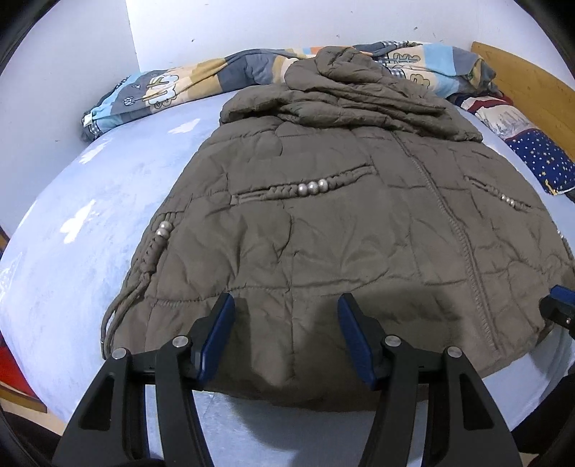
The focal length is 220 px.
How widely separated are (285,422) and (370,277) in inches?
4.24

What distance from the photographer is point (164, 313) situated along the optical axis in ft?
0.395

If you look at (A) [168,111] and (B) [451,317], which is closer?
(B) [451,317]

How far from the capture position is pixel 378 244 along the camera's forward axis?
147 mm

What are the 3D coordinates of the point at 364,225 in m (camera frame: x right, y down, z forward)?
(0.059, -0.011, 0.159)

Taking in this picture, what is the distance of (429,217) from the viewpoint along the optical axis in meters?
0.157

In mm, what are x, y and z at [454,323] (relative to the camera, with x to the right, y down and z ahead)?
(108, 53, 104)

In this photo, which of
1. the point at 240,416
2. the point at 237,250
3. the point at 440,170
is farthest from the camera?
the point at 440,170

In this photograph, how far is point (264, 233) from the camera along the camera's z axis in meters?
0.162

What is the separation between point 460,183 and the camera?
0.184 m

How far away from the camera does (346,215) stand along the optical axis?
16.7 cm

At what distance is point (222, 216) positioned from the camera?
0.561 feet

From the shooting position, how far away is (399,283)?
127 mm

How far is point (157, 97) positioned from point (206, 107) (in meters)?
0.256

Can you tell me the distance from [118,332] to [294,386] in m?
0.119

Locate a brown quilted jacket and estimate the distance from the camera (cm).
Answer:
[323, 223], 16.5 cm

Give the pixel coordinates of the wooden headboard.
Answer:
(532, 83)

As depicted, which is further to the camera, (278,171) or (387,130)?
(387,130)

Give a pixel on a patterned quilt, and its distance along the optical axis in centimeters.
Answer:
(173, 90), 54.1 centimeters

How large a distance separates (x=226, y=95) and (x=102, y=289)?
636 mm
